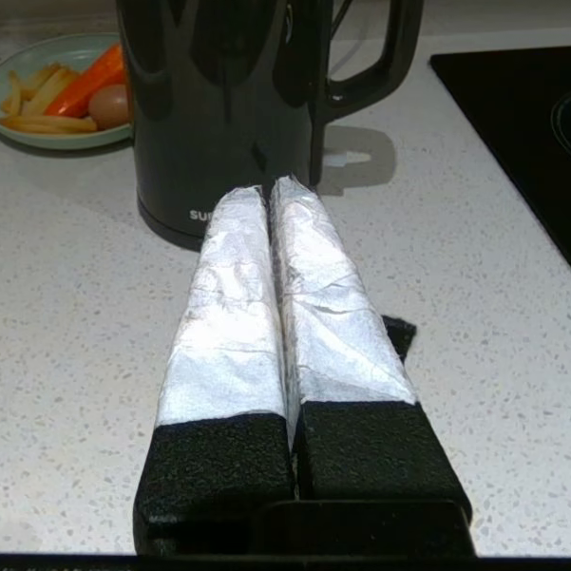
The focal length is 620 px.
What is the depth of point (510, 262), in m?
0.447
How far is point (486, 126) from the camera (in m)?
0.562
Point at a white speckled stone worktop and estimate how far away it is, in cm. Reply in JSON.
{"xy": [58, 344], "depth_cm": 40.7}
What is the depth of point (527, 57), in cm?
64.9
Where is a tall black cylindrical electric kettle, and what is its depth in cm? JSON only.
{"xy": [225, 59], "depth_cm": 36.0}
